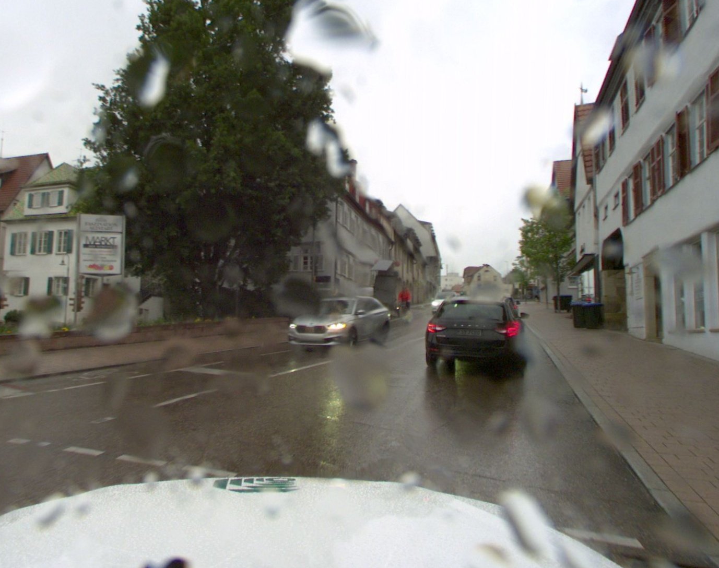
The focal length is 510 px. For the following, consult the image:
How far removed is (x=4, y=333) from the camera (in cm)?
1143

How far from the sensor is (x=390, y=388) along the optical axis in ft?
27.4

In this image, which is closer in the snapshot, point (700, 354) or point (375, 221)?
point (700, 354)

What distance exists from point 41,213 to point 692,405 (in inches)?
1473

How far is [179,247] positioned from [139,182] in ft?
9.98

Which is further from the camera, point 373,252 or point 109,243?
point 373,252

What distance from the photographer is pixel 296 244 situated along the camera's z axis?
24.6 meters

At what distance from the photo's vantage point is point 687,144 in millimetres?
13503

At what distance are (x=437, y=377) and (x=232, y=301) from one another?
14.9m

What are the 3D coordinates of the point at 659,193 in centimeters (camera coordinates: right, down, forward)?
(770, -239, 1575)

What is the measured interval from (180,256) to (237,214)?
297 cm

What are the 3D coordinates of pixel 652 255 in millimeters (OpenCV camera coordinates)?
(7999, -806, 16674)

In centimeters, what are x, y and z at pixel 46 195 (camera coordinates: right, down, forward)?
(-2266, -639, 3272)

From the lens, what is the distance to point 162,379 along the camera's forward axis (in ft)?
27.7

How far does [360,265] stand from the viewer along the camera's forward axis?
3540 centimetres

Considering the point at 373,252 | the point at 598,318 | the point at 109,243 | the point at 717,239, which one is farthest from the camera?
the point at 373,252

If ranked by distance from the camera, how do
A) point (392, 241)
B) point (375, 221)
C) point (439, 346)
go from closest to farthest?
point (439, 346) < point (375, 221) < point (392, 241)

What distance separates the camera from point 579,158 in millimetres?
28624

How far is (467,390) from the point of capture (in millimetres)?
9409

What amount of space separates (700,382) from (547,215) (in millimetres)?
34758

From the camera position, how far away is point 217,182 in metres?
18.7

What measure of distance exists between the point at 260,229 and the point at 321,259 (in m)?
7.01
